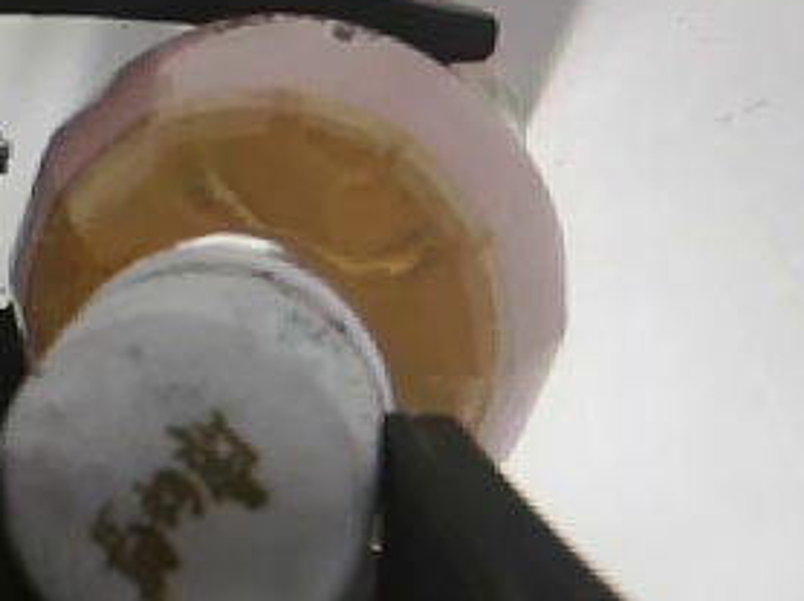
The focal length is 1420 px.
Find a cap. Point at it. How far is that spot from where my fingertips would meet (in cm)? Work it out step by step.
Where the fingertips would meet: pixel (198, 527), depth ≈ 12.1 cm
Cap: pixel (198, 489), depth ≈ 10.3 cm
Ahead = object depth − fingertip depth = 10.3 − 12.1 = -1.8 cm
Right of the fingertips ≈ 0.0 cm
Down from the fingertips ≈ -0.7 cm
Total distance = √(ahead² + right² + down²) = √((-1.8)² + 0.0² + (-0.7)²) = 1.9 cm
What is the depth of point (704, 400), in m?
0.308
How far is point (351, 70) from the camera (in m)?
0.144
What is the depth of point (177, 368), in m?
0.102
